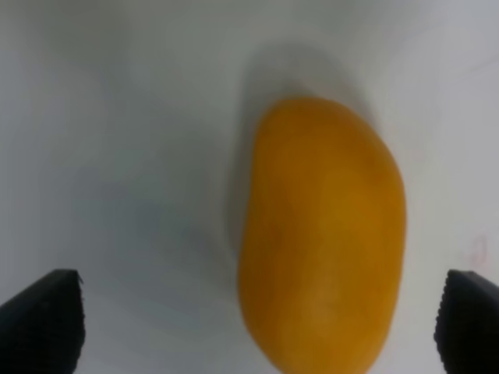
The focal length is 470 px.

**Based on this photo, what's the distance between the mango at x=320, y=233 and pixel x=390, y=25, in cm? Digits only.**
9.4

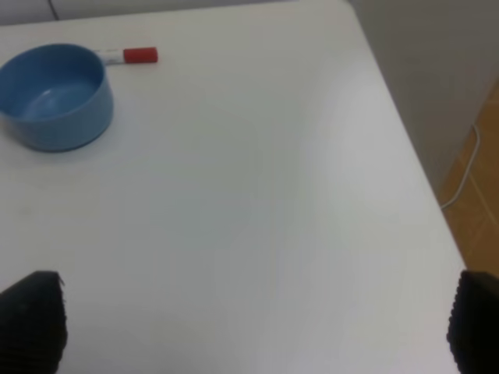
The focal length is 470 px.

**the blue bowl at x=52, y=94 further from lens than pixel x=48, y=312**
yes

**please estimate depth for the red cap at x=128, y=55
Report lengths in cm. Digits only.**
57.0

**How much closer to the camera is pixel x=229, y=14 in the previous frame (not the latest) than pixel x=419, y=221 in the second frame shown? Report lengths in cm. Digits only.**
24.8

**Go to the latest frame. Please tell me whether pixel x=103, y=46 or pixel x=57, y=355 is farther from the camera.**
pixel x=103, y=46

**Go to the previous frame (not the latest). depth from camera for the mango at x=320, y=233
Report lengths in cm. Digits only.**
16.3

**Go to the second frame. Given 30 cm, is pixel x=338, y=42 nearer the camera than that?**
no

